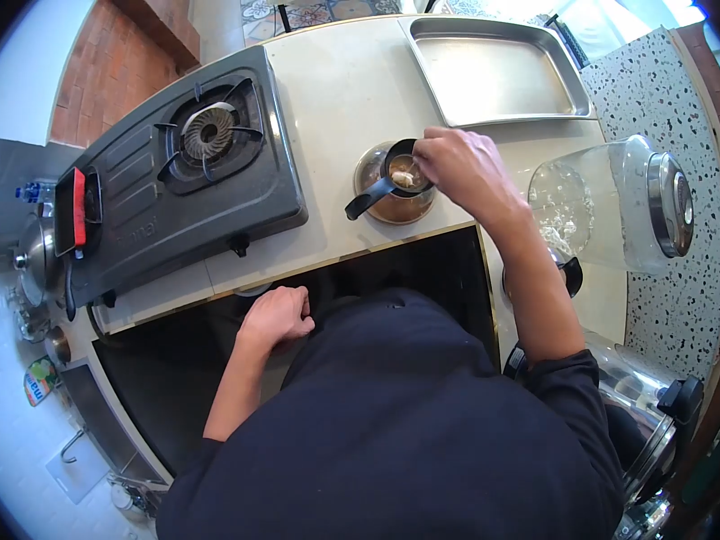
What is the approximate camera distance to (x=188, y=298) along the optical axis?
0.549 metres

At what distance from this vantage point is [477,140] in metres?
0.275

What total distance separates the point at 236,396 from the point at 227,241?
0.877 ft

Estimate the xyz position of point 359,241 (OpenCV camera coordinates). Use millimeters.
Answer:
(-1, -56, 559)

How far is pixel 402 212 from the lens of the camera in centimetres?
50.9

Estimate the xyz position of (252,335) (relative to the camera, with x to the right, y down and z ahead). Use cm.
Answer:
(-15.4, 9.3, 36.7)

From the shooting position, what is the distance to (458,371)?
276 millimetres

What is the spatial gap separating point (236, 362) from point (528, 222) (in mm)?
421

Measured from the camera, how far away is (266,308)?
1.317 feet

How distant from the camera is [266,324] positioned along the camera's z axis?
377 millimetres

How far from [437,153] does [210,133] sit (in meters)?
0.412

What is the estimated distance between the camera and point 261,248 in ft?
1.807

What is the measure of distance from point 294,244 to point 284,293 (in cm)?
14.7

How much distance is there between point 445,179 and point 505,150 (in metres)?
0.379

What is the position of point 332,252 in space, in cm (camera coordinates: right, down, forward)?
(-5.6, -3.5, 56.1)

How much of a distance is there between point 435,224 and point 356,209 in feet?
0.788

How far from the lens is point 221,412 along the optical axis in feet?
1.120

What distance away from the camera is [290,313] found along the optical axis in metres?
0.412
